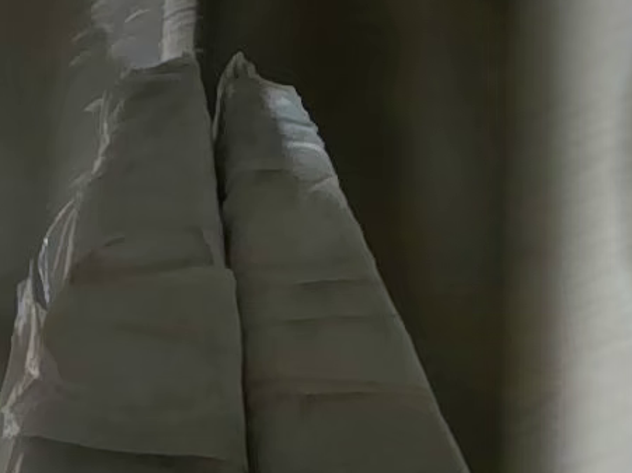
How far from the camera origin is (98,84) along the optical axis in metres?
0.40

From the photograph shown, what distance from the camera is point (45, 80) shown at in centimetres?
38.4

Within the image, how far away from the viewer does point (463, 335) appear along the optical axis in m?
0.27

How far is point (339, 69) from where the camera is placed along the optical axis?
31.7 cm

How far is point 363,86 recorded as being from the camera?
306 mm

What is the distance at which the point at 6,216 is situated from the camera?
38.0 cm

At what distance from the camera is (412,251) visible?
11.23 inches

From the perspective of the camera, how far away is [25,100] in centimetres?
38.0
